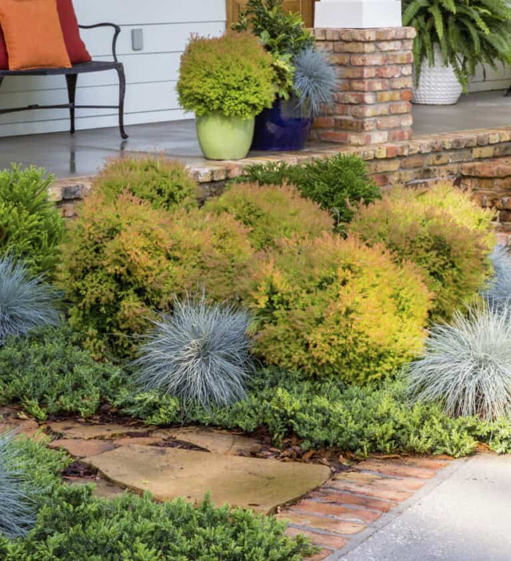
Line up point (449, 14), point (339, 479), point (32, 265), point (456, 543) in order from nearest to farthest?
point (456, 543) < point (339, 479) < point (32, 265) < point (449, 14)

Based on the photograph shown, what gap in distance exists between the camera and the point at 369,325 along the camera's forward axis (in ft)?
10.2

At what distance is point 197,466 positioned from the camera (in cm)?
269

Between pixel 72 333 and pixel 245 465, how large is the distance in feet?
3.96

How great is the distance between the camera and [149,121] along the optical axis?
24.6 ft

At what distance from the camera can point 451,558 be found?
2.13m

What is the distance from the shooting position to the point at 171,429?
3059 millimetres

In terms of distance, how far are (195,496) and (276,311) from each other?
909mm

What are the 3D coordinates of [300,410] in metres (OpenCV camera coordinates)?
(0.14, 0.41, 2.96)

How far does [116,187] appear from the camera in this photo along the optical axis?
12.7ft

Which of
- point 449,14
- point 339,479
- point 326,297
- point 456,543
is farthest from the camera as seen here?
point 449,14

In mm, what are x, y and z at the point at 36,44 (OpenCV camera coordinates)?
(-1336, -1436, 5730)

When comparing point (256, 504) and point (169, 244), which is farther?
point (169, 244)

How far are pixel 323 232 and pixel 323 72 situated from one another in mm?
2242

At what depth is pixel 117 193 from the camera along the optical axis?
3869 mm

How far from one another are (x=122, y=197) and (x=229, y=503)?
1.57 m

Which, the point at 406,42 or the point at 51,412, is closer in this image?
the point at 51,412

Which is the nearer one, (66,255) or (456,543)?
(456,543)

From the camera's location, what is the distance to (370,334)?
10.1ft

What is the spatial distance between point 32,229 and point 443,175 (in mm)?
3099

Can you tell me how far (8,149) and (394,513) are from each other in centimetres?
426

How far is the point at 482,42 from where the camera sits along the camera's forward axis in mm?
8117

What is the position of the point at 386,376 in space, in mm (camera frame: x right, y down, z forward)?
(443, 325, 3188)
